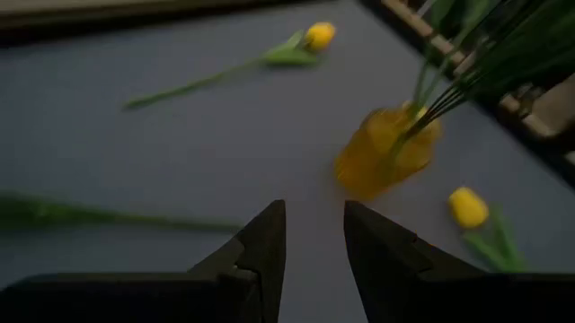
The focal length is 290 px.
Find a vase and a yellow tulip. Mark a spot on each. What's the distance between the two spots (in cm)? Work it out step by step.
Vase: pixel (378, 160), depth ≈ 27.2 cm
Yellow tulip: pixel (320, 34), depth ≈ 43.6 cm
Gap across the image ≈ 19.5 cm
Depth gap = 43.6 − 27.2 = 16.4 cm
Straight-line distance = √(gap across the image² + depth gap²) = √(19.5² + 16.4²) = 25.5 cm
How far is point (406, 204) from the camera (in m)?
0.35
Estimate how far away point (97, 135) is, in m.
0.24
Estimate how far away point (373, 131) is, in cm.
27.3
